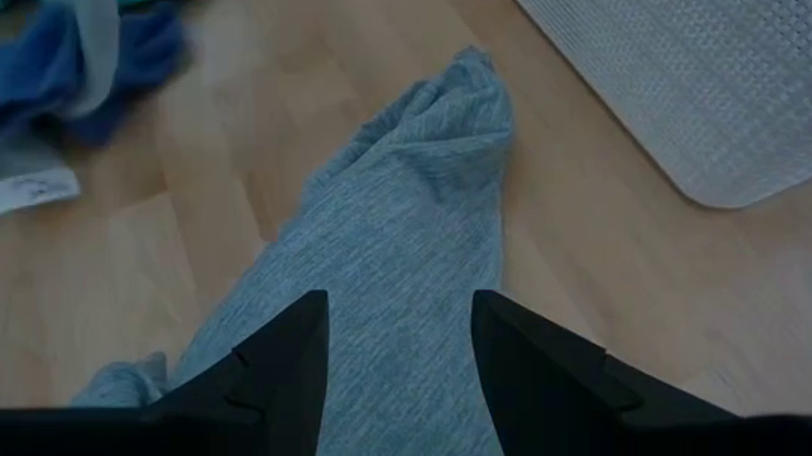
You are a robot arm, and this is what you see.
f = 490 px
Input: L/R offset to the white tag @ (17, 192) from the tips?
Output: Looks like 218 millimetres to the left.
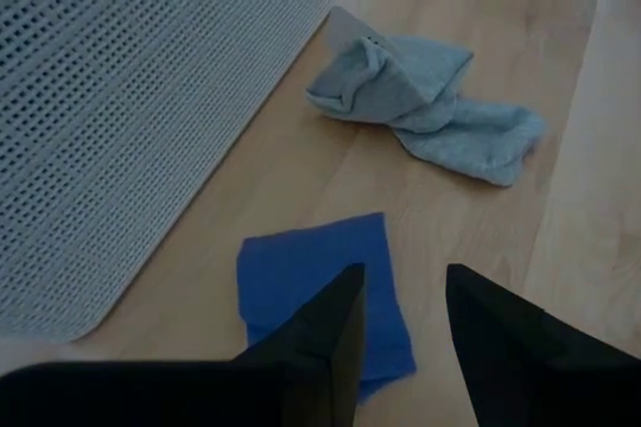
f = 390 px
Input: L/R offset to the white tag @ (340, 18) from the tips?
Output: Looks like 39 millimetres to the left.
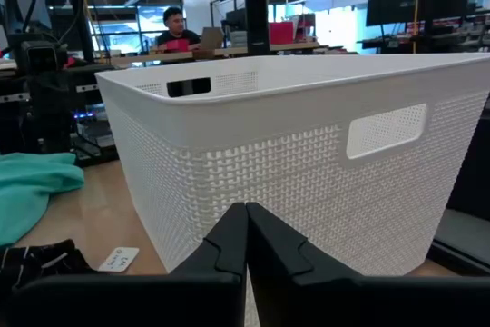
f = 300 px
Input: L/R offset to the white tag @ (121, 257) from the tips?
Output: Looks like 136 millimetres to the left.
